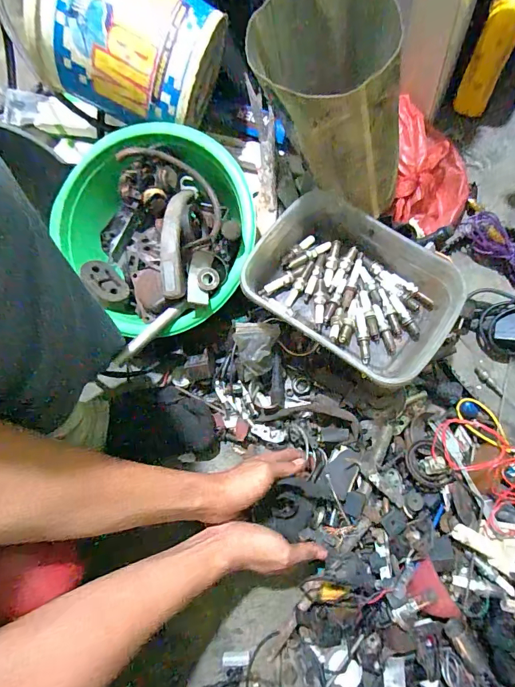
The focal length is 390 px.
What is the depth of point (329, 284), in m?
0.47
